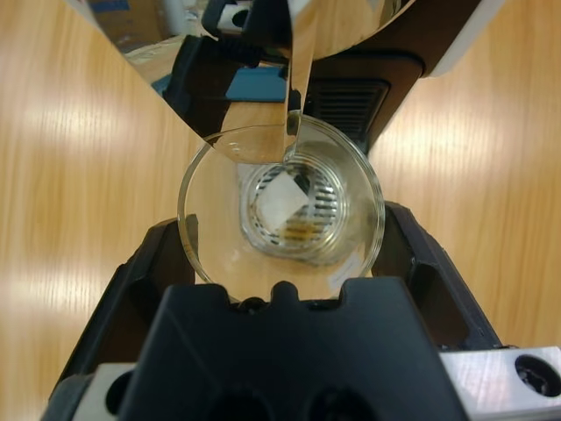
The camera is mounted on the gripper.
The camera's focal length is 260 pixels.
the surface at (543,288) camera distance: 173 millimeters
the surface at (105,245) depth estimate: 223 millimeters
nearest pick (the surface at (458,111), the surface at (60,213)): the surface at (458,111)
closer to camera (the surface at (37,348) vs the surface at (190,349)): the surface at (190,349)
camera range to the surface at (53,249): 231 millimeters
measured distance the surface at (190,349) to the surface at (543,288): 231 millimeters
d(the surface at (105,245), the surface at (53,249)): 55 millimeters
